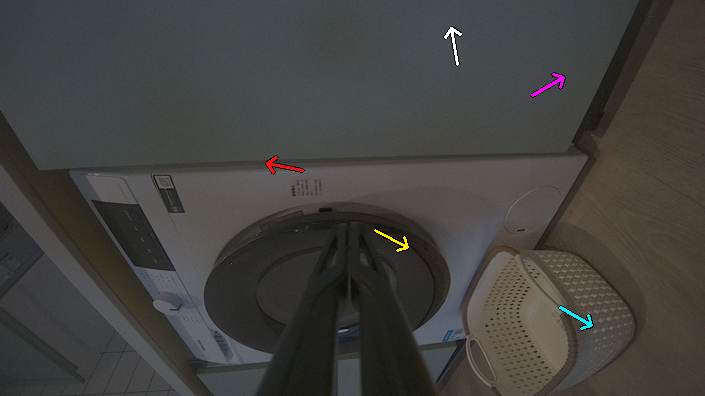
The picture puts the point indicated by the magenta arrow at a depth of 34 centimeters.
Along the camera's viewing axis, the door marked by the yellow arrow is 45 centimeters out.
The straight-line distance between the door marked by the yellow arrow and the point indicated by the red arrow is 26 centimeters.
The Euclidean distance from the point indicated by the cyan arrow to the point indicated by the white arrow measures 44 centimeters.
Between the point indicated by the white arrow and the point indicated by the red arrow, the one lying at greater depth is the point indicated by the red arrow.
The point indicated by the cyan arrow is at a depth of 36 centimeters.
